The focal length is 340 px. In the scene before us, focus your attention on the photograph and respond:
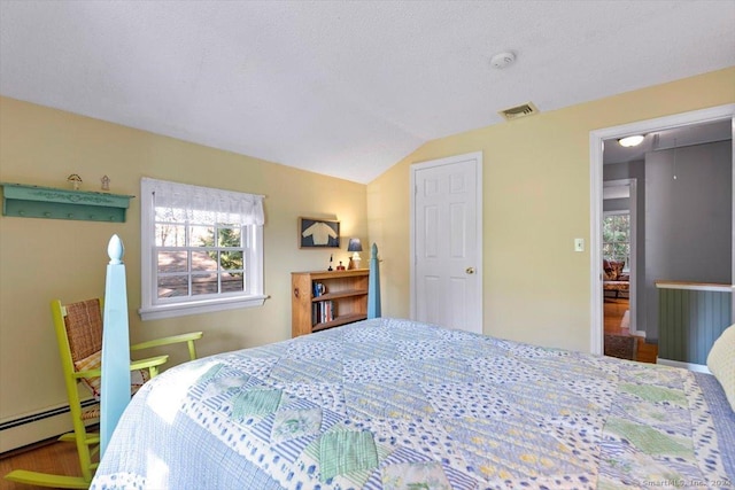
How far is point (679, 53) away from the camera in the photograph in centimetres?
214

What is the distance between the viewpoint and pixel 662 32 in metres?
1.96

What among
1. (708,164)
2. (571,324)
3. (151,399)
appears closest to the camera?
(151,399)

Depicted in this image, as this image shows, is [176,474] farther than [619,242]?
No

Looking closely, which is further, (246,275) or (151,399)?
(246,275)

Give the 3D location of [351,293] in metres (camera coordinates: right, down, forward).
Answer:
(-0.17, 0.52, 3.71)

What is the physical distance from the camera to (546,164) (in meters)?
2.96

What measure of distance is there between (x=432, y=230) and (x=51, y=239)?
10.1 feet

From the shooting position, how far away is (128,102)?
7.33 ft

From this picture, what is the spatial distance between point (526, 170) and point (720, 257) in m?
2.40

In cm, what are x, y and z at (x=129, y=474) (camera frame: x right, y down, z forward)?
(-77, 75, 112)

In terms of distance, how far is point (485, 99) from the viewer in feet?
8.96

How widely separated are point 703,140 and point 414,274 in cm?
325

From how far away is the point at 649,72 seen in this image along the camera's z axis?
2340 mm

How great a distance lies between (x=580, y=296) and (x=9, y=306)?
3.88m

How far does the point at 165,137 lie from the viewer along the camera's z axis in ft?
8.63

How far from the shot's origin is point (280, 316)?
3359 millimetres

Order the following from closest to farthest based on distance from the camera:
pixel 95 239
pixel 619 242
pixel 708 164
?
pixel 95 239 < pixel 708 164 < pixel 619 242

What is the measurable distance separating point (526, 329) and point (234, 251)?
2724mm

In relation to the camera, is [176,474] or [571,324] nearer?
[176,474]

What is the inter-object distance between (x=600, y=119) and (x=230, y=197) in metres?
3.08

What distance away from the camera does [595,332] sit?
8.88 ft

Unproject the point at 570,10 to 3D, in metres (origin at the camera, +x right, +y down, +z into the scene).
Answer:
(1.06, -1.23, 1.80)
